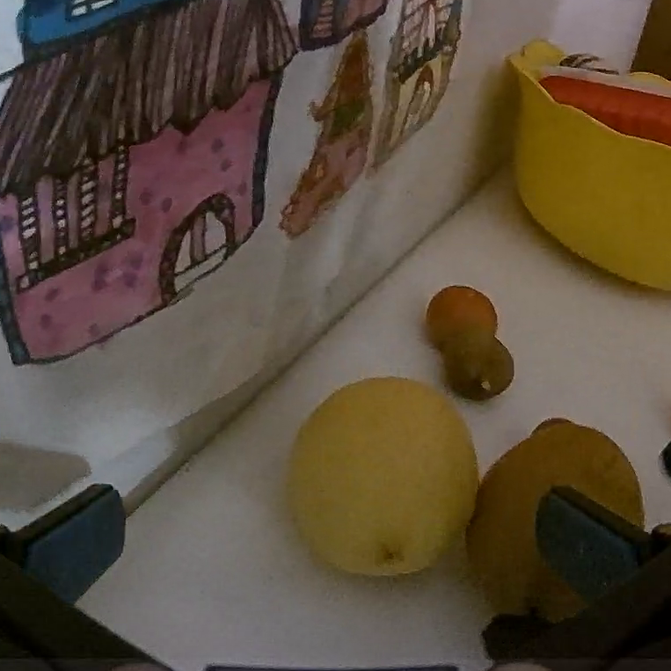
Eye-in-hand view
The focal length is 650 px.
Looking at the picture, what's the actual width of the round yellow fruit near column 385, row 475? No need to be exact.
The round yellow fruit near column 385, row 475 is roughly 53 mm across.
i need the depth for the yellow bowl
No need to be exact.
The yellow bowl lies at roughly 311 mm from the camera.
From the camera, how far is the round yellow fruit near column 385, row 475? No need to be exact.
The distance from the camera to the round yellow fruit near column 385, row 475 is 168 mm.
